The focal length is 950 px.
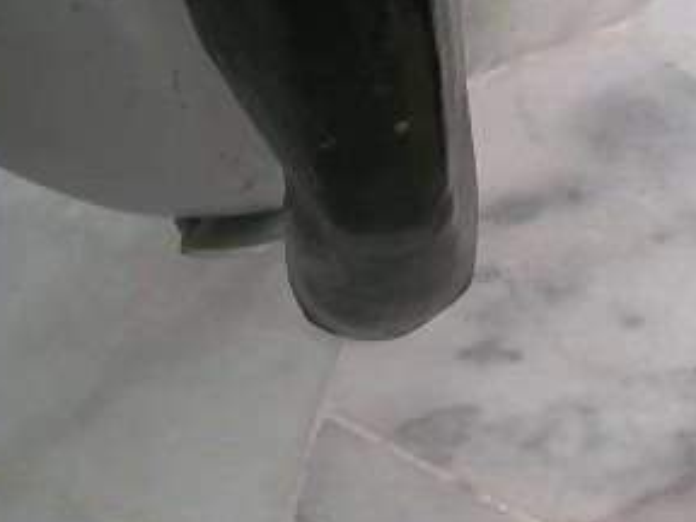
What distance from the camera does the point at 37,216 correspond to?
2.042 feet

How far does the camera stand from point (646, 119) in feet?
1.994

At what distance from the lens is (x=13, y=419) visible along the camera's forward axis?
608mm

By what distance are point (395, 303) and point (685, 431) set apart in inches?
21.41

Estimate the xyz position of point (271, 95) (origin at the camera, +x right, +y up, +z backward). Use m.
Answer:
(-0.005, 0.011, -0.064)

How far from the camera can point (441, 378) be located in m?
0.595

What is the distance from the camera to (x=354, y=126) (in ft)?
0.213

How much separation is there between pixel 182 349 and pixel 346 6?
0.563 metres

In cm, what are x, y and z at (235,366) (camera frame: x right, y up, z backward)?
(-6.7, -6.5, -60.4)

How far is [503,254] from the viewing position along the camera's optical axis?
0.603 meters

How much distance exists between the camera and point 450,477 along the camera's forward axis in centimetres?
58.6

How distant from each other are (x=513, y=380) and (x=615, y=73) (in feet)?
0.697

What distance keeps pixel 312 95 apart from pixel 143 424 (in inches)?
22.20

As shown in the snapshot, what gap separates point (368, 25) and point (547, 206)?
562 mm

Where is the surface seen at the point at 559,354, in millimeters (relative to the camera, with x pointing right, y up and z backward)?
(134, -59, -592)

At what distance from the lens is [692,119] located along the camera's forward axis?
23.85 inches

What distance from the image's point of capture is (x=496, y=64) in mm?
619
